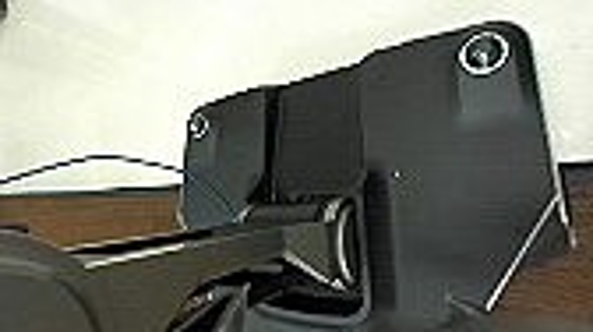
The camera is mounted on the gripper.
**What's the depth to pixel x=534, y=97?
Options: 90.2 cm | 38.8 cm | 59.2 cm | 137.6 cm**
38.8 cm

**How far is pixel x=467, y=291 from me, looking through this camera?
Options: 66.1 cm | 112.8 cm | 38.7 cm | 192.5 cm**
38.7 cm

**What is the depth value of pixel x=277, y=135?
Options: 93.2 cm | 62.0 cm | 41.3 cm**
62.0 cm

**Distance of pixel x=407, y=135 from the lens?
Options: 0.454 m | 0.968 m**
0.454 m

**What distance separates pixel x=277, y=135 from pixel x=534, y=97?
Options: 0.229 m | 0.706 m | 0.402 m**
0.402 m

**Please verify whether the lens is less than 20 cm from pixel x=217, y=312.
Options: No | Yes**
Yes

